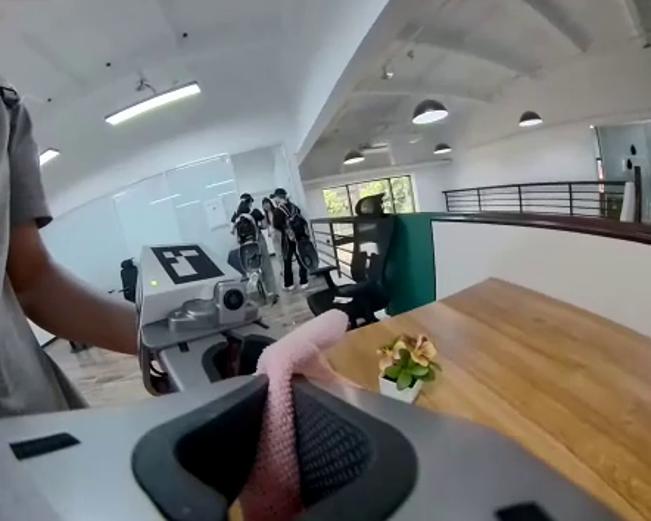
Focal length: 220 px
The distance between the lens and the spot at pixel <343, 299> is 5.4ft.
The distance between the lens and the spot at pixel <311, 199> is 16.8ft.
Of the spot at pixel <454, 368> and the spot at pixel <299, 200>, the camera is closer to the spot at pixel <454, 368>.
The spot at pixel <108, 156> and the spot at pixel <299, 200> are 10.6ft apart.
